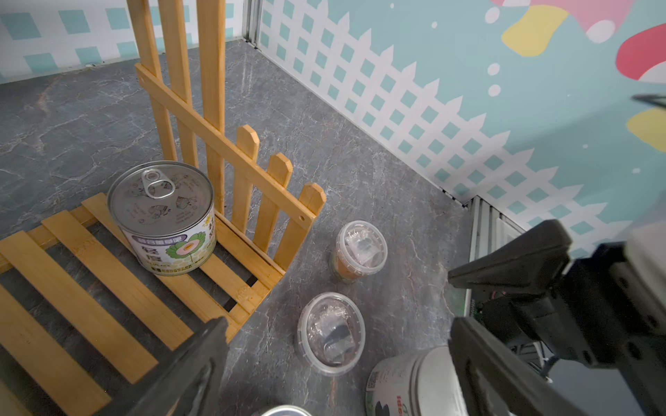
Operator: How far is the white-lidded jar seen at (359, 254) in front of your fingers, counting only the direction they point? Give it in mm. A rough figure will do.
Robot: 170
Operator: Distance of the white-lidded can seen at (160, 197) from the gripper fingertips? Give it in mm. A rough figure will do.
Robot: 191
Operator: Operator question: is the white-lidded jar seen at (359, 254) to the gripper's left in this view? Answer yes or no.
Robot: no
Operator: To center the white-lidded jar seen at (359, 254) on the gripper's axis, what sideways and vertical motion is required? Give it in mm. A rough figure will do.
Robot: 30 right / 99 down
